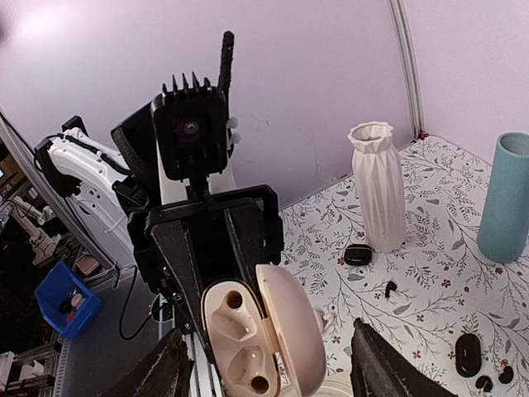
**Would you need to add to the white ribbed vase's x-coordinate to reach the centre's x?
A: yes B: no**
B

**If you covered the left half of this photo with your hand, would most of the white ribbed vase still be visible?
A: yes B: no**
A

